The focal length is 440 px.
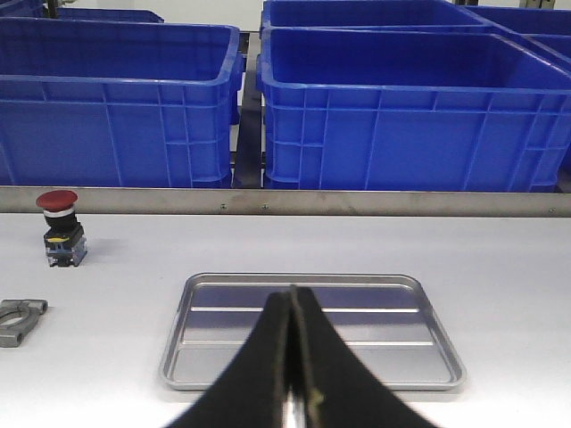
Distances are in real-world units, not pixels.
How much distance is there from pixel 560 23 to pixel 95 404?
1.227m

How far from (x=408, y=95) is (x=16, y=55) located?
679mm

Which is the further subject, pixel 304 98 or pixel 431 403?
pixel 304 98

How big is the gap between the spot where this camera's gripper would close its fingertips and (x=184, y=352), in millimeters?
276

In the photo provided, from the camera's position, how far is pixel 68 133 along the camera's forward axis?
1.807ft

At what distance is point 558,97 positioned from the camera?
1.753ft

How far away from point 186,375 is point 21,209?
1.280 feet

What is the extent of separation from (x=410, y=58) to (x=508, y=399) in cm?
64.2

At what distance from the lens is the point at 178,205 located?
1.969 feet

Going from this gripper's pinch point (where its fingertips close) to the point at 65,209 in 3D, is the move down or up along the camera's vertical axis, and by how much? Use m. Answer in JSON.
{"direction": "up", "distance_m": 0.027}

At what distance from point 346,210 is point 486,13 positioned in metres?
0.735

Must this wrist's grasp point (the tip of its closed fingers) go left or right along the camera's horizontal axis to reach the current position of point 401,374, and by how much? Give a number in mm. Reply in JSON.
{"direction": "right", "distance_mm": 92}

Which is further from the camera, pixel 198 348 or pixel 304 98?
pixel 304 98

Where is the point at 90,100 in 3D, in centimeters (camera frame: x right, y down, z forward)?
(-22.9, -12.3, 52.6)

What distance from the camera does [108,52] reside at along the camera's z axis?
2.587 feet

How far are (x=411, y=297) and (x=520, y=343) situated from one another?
0.325ft

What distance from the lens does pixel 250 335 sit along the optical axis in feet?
0.295

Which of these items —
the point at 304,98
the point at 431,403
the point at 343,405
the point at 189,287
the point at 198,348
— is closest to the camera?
the point at 343,405

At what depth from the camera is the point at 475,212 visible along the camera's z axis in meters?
0.619

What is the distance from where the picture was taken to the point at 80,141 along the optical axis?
558 millimetres

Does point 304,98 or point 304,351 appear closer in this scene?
point 304,351

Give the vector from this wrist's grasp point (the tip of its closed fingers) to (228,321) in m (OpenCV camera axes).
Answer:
(-0.052, 0.075, 0.283)

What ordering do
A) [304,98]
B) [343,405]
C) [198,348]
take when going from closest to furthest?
[343,405] → [198,348] → [304,98]

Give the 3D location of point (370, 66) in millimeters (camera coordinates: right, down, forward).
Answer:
(164, -256, 821)

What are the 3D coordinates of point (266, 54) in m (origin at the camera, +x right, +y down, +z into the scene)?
(-0.023, -0.213, 0.629)

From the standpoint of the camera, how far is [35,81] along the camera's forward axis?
51.2 cm

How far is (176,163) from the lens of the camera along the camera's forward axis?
57.8cm
